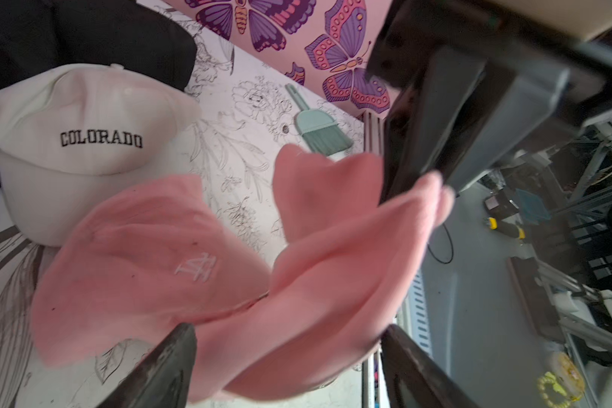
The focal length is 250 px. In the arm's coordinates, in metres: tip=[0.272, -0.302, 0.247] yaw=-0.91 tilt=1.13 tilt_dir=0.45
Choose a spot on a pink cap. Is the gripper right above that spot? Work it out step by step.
Pink cap: at (149, 267)
Where the gripper would land: (288, 338)
Error right in the image: about -0.072 m
Error up in the image: about 0.082 m
Image right, in the arm's axes = (cos(yaw), sin(yaw)) = (cos(-0.91), sin(-0.91)) = (0.614, -0.790)
Image up, in the arm's axes = (-sin(yaw), cos(yaw)) = (0.790, 0.614)
Move = error right * image right + error up * image up = -0.072 * (0.614, -0.790) + 0.082 * (0.790, 0.614) = (0.021, 0.107) m
Goal = tip + move = (0.272, -0.302) + (0.021, 0.107) = (0.293, -0.195) m
Distance to move = sqrt(0.021^2 + 0.107^2) = 0.109 m
Lined up (within 0.02 m)? 0.109 >= 0.02, so no
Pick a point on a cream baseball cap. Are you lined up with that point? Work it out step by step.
Cream baseball cap: at (83, 127)
Where the gripper would land: (288, 338)
Error right in the image: about -0.174 m
Error up in the image: about 0.209 m
Image right, in the arm's axes = (cos(yaw), sin(yaw)) = (cos(-0.91), sin(-0.91)) = (0.614, -0.790)
Image up, in the arm's axes = (-sin(yaw), cos(yaw)) = (0.790, 0.614)
Move = error right * image right + error up * image up = -0.174 * (0.614, -0.790) + 0.209 * (0.790, 0.614) = (0.058, 0.266) m
Goal = tip + move = (0.272, -0.302) + (0.058, 0.266) = (0.330, -0.036) m
Distance to move = sqrt(0.058^2 + 0.266^2) = 0.272 m
Lined up (within 0.02 m)? 0.272 >= 0.02, so no
